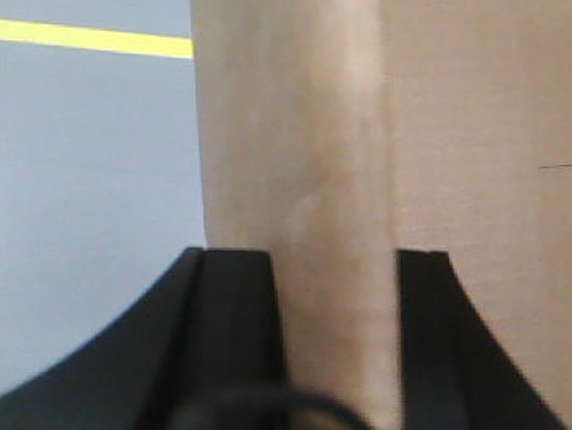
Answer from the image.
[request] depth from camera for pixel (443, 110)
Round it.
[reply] 33cm
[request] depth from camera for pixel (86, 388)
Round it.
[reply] 8cm
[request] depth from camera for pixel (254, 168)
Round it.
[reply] 12cm
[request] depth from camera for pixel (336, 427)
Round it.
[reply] 9cm
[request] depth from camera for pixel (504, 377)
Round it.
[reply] 9cm
